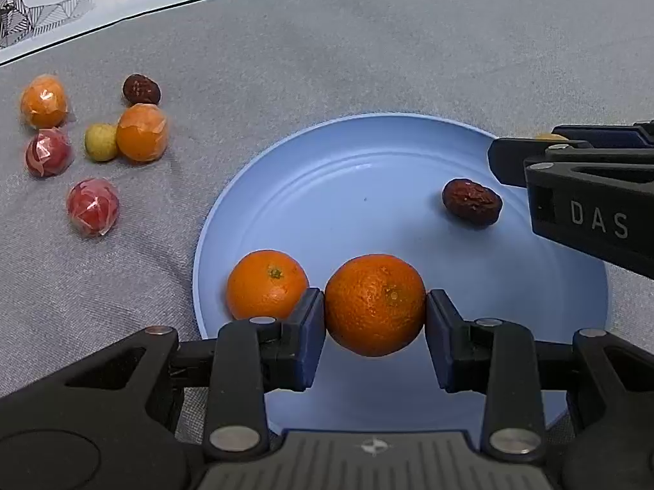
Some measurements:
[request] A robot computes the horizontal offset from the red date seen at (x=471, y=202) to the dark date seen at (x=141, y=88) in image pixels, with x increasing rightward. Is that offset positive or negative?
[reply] negative
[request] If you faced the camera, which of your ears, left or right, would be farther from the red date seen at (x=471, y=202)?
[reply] right
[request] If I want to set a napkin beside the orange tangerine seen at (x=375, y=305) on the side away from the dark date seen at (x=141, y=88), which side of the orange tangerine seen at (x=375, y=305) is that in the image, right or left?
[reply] right
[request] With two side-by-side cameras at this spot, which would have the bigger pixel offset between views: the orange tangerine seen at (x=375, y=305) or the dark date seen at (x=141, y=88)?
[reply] the orange tangerine
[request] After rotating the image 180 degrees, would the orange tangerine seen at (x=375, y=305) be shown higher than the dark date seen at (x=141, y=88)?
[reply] yes
